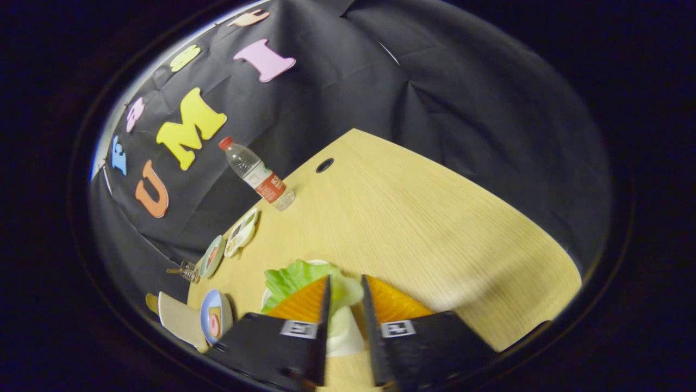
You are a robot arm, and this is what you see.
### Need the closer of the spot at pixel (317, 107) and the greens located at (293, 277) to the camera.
the greens located at (293, 277)

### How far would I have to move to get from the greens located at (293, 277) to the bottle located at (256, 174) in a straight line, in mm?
276 millimetres

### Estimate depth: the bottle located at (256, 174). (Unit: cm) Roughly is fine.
34 centimetres

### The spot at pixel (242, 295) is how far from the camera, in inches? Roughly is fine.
9 inches

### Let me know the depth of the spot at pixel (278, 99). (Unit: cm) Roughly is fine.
54 centimetres

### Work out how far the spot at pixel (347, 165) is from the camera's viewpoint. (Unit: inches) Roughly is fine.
15 inches

